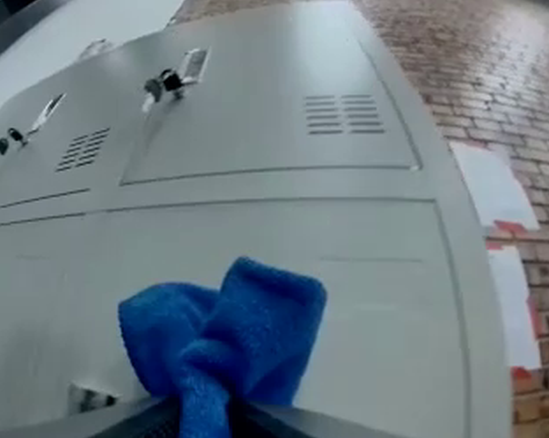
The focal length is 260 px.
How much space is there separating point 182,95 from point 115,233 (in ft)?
0.635

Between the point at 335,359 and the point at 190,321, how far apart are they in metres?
0.082

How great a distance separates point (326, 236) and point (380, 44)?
305 mm

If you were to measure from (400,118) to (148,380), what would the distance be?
277 mm

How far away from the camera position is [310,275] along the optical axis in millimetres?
163

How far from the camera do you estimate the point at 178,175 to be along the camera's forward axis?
0.223 meters

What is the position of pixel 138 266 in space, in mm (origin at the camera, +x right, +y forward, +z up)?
(-99, 174, -33)

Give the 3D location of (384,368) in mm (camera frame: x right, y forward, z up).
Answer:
(63, 129, -77)

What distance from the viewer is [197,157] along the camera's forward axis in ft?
0.764

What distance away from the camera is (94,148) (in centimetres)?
26.8

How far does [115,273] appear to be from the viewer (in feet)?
0.564

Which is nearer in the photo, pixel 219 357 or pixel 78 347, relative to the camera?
pixel 219 357

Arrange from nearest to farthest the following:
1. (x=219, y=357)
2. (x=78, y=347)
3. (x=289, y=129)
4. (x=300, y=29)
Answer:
(x=219, y=357) → (x=78, y=347) → (x=289, y=129) → (x=300, y=29)

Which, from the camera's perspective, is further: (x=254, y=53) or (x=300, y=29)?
(x=300, y=29)

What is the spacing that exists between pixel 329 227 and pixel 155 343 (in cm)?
12.9

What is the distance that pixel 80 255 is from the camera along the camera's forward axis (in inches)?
7.24

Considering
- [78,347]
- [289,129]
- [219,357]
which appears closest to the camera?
[219,357]

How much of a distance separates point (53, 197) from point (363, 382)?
0.329m

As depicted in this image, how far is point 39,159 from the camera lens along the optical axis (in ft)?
0.924

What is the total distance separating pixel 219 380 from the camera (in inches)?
3.52

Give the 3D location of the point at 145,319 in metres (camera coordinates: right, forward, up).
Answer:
(-0.059, 0.106, -0.046)

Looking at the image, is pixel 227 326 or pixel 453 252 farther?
pixel 453 252

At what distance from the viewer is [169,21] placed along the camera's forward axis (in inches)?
72.24
